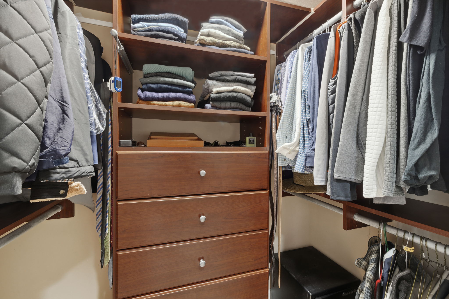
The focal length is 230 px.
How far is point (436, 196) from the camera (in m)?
0.938
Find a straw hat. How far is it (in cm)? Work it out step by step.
Location: (302, 184)
Endpoints: (282, 181), (326, 187)
Span in pixels = √((326 − 282)² + (187 − 181)²) = 44 px
Actual span ≈ 22.7 cm
Distance = focal length × actual span / span in pixels = 230 × 22.7 / 44 = 118.7 cm
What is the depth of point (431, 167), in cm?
62.3
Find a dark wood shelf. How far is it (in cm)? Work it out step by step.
Location: (187, 113)
Endpoints: (118, 108), (264, 117)
Span in pixels = √((264 − 118)² + (117 − 108)²) = 146 px
Actual span ≈ 67.9 cm
Distance = focal length × actual span / span in pixels = 230 × 67.9 / 146 = 107.0 cm
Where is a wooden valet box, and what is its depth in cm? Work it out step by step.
Location: (174, 140)
Endpoints: (148, 139), (204, 141)
Span in pixels = √((204 − 148)² + (141 − 139)²) = 56 px
Actual span ≈ 24.3 cm
Distance = focal length × actual span / span in pixels = 230 × 24.3 / 56 = 99.8 cm
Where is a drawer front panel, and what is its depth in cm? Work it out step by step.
Location: (188, 174)
Endpoints: (117, 175), (266, 170)
Span in pixels = √((266 − 117)² + (175 − 170)²) = 149 px
Actual span ≈ 62.2 cm
Distance = focal length × actual span / span in pixels = 230 × 62.2 / 149 = 96.0 cm
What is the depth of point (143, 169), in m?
0.892
